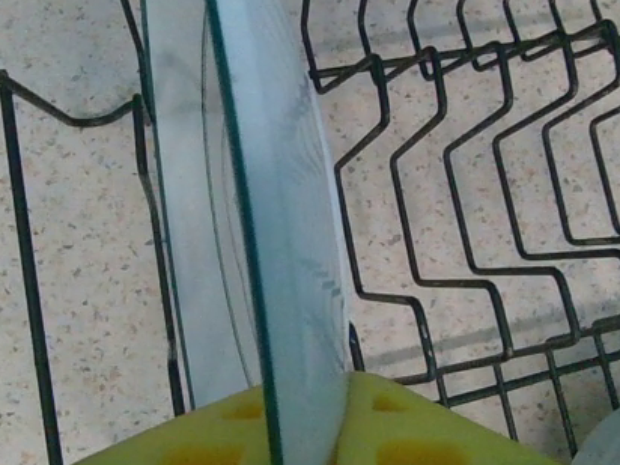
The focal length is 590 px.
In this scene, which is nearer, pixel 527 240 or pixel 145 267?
pixel 145 267

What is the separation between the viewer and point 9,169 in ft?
0.81

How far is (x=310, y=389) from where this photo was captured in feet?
0.21

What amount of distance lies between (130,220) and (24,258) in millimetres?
45

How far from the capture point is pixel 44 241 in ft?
0.81

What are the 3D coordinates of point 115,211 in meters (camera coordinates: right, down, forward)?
(-0.084, -0.009, 0.253)

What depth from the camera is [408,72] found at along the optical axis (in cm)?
28.7

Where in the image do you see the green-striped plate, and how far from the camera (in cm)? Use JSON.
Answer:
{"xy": [268, 202], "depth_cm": 6.0}

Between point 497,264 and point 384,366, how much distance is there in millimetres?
74

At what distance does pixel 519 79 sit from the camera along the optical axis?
299 mm

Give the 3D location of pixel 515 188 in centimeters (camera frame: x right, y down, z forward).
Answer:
(10.1, -2.2, 29.2)

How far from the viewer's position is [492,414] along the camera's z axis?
27.5 centimetres

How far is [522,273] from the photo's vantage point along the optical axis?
0.29 meters

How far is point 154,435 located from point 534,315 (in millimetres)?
247

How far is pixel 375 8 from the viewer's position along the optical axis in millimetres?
289

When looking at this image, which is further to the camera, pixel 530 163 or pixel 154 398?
pixel 530 163

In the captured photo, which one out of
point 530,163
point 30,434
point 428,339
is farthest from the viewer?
point 530,163

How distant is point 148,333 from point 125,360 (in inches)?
0.55
